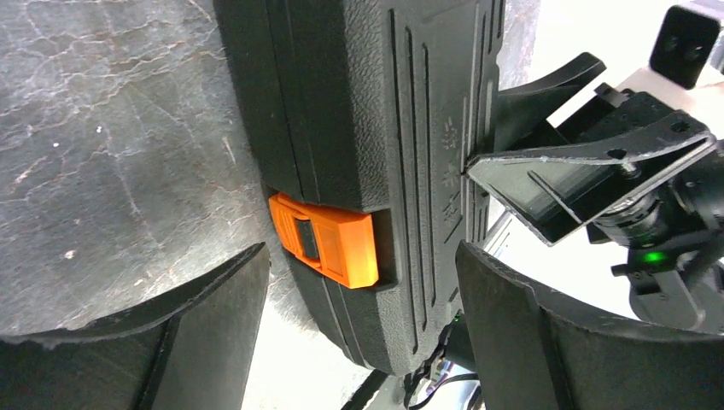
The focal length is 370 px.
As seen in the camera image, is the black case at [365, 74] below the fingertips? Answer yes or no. No.
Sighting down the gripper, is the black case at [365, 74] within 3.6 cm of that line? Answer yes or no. No.
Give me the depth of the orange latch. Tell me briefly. It's about 15.0 cm away.
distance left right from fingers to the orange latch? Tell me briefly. Maybe 1.5 cm to the left.
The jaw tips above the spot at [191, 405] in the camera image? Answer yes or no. Yes.
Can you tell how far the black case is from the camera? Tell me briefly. About 11.3 cm from the camera.
